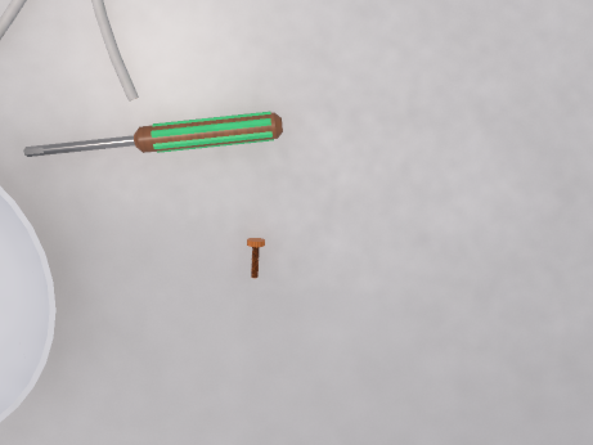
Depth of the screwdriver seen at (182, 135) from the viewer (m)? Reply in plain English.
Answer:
Maybe 0.316m.
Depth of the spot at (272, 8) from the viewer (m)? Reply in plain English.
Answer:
Maybe 0.317m.
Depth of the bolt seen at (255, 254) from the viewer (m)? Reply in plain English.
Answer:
Maybe 0.335m.
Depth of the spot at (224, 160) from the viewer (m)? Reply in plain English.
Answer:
Maybe 0.332m.
